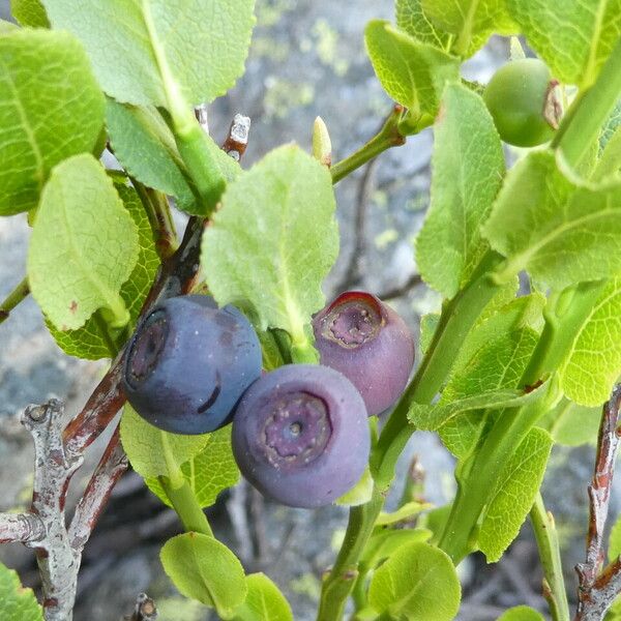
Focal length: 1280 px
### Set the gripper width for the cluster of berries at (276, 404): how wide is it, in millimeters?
Somewhere near 15 millimeters.

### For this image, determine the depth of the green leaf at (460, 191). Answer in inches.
About 2.7 inches from the camera.

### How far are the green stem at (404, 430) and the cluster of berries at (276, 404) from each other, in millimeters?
About 15 millimeters.

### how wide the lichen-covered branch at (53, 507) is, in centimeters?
Best guess: 0.2 centimeters.

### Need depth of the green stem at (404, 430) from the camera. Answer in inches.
About 3.2 inches.

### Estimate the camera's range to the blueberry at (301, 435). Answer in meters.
The blueberry at (301, 435) sits about 0.071 meters away.

